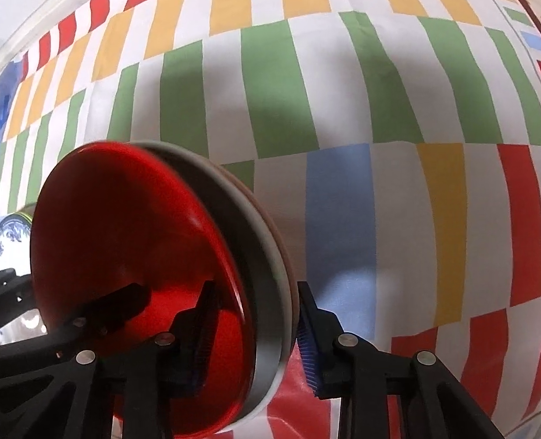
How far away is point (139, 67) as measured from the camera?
7.53 inches

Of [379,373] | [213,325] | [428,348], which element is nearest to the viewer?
[379,373]

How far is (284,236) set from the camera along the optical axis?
15.5 cm

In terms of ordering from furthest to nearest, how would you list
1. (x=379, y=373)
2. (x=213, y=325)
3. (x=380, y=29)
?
1. (x=380, y=29)
2. (x=213, y=325)
3. (x=379, y=373)

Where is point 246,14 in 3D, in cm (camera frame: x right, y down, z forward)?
(-1.7, -16.8, 17.5)

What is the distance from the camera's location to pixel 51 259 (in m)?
0.11

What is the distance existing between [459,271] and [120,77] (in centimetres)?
30.6

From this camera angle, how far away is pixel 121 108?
190 millimetres

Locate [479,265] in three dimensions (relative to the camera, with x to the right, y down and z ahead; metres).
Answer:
(0.131, 0.029, 0.130)

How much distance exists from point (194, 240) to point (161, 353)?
0.232ft

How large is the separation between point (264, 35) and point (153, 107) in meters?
0.10

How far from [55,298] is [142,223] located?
2.66 inches

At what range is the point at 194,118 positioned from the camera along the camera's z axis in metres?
0.17

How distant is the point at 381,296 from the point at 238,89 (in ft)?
0.53

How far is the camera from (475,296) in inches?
5.05

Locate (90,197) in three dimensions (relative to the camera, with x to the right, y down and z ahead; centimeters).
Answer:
(-8.9, -1.1, 11.2)

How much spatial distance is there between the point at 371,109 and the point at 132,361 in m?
0.17

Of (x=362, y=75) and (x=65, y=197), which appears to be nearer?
(x=65, y=197)

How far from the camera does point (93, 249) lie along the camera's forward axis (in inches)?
4.96

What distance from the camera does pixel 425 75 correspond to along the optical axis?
0.14 m

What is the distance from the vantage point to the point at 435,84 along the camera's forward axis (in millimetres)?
142

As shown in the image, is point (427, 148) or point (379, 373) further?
point (427, 148)
